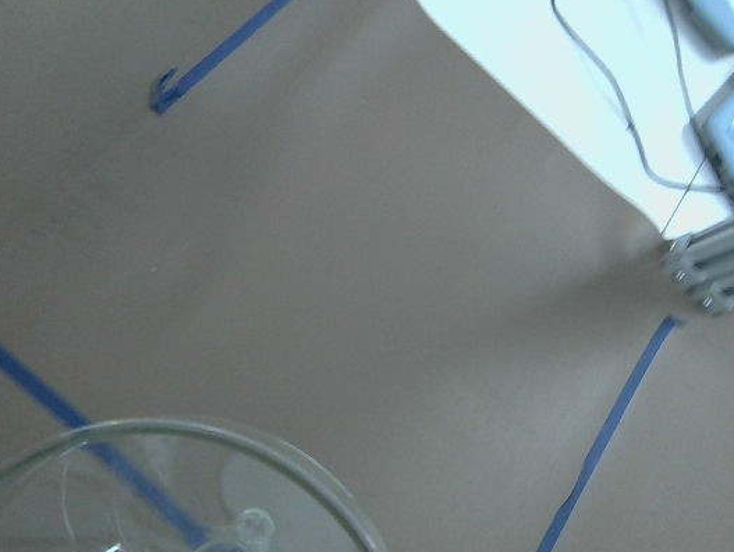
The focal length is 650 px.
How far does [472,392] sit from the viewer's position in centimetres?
45.3

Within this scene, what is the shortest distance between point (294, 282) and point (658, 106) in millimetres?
536

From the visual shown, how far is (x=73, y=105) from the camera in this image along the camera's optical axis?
422 mm

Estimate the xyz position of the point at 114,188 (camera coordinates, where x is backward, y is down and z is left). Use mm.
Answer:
(-414, -56, 161)

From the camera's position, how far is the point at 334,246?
452 millimetres

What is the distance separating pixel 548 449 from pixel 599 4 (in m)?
0.557

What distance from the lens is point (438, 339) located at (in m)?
0.456

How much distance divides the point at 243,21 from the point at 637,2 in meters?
0.536

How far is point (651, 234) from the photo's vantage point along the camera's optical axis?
0.548 m

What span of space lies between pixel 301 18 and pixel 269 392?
0.284 metres

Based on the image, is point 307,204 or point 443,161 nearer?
point 307,204

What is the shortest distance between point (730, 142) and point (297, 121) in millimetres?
524

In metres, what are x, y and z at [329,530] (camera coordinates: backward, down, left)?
(-0.391, 0.155, 0.023)

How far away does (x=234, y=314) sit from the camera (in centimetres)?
41.4

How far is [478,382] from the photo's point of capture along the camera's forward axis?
45.7 cm

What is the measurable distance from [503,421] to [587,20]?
0.522 m

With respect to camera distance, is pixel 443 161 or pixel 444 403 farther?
pixel 443 161

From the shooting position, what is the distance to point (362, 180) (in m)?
0.475

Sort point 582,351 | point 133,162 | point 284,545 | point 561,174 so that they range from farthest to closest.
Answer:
point 561,174, point 582,351, point 133,162, point 284,545

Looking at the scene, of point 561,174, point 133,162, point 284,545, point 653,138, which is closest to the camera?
point 284,545

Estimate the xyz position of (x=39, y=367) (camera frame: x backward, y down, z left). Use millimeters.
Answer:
(-368, 52, 188)

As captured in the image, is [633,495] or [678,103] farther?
[678,103]

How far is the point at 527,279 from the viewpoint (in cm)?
49.5
